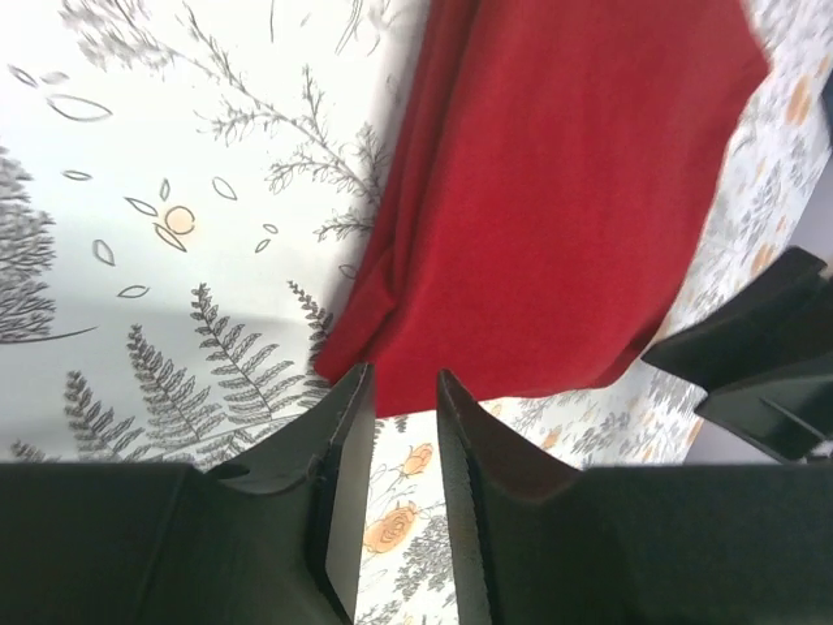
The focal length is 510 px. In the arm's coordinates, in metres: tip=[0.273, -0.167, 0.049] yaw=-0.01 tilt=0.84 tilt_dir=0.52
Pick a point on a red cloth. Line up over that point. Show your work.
Red cloth: pixel (568, 126)
Where the gripper would land: (335, 338)
Error right in the picture ≈ 0.089 m
Error up in the picture ≈ 0.062 m
Picture right, in the arm's axes = (cos(yaw), sin(yaw)) = (cos(-0.01), sin(-0.01)) = (1.000, -0.010)
Picture up, in the arm's axes = (-sin(yaw), cos(yaw)) = (0.010, 1.000)
Move = error right × picture right + error up × picture up = 0.089 × (1.000, -0.010) + 0.062 × (0.010, 1.000) = (0.090, 0.061) m
Target = tip + move = (0.273, -0.167) + (0.090, 0.061) = (0.363, -0.106) m
Distance to move = √(0.090² + 0.061²) = 0.109 m
Lined up before the move (within 0.02 m)? 0.109 ≥ 0.02, so no
